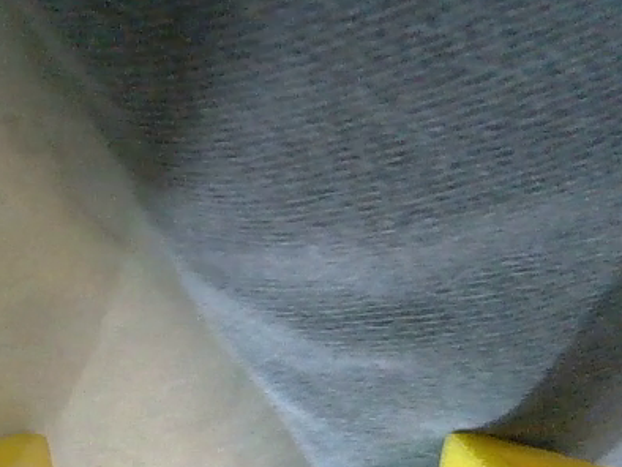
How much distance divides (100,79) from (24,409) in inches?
1.93

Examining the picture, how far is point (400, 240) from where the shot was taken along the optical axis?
73mm

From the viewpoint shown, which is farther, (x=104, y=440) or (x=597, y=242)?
(x=104, y=440)

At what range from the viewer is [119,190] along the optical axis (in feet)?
0.274

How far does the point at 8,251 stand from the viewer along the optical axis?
2.90 inches

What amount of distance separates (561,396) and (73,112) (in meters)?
0.076

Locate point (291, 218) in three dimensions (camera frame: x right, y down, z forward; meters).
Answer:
(-0.002, -0.002, 0.072)

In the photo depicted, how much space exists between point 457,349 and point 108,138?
0.174 ft

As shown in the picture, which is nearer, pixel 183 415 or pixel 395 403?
pixel 395 403

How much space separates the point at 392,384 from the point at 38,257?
2.03 inches

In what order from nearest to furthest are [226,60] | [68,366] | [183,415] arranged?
[226,60] < [68,366] < [183,415]

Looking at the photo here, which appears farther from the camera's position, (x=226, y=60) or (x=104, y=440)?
(x=104, y=440)

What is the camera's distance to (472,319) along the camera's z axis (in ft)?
0.264

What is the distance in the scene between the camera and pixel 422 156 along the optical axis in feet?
0.221

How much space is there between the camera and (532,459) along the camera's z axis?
84 mm

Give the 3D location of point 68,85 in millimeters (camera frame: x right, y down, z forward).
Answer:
(-29, -18, 72)

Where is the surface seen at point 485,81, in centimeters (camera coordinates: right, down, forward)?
(1.7, -1.5, 6.3)

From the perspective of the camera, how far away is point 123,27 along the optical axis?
0.201ft

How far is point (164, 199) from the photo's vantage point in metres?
0.076

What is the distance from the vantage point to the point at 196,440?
4.65 inches

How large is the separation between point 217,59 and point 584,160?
0.131ft

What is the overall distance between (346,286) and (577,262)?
0.027 meters

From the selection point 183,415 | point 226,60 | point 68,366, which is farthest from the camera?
point 183,415
